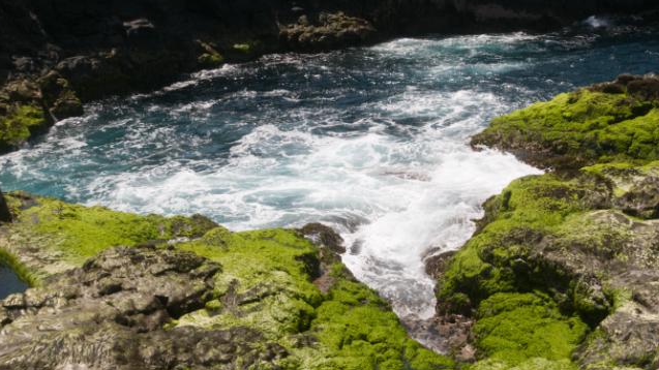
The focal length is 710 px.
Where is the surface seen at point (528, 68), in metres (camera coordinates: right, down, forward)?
(14.13, -8.28, 50.19)

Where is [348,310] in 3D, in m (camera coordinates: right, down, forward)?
(0.52, 3.43, 19.66)

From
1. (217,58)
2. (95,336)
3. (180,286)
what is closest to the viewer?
(95,336)

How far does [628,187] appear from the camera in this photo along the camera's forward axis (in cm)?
2320

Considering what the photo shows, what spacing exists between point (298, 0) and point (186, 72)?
42.7 feet

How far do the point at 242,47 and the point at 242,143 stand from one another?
18.4 m

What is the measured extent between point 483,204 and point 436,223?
1974mm

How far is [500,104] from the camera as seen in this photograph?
138 feet

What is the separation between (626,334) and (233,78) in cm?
3968

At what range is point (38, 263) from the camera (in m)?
23.4

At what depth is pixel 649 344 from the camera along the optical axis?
1539 centimetres

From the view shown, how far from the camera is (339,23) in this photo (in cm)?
5885

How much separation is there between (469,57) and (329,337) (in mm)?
40262

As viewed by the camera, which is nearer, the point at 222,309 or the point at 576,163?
the point at 222,309

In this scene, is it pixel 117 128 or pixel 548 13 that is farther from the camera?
pixel 548 13

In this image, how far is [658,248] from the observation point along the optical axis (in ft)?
60.9

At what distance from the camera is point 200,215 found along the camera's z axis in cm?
2651

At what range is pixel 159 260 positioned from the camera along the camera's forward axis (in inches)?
798

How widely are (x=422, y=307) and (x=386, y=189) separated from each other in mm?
9819

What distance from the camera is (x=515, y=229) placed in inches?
836

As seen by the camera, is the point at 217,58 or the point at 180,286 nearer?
the point at 180,286

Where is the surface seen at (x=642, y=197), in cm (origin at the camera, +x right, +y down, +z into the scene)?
(969, 40, 2190)

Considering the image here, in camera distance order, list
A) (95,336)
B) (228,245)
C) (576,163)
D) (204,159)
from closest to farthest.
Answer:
(95,336)
(228,245)
(576,163)
(204,159)
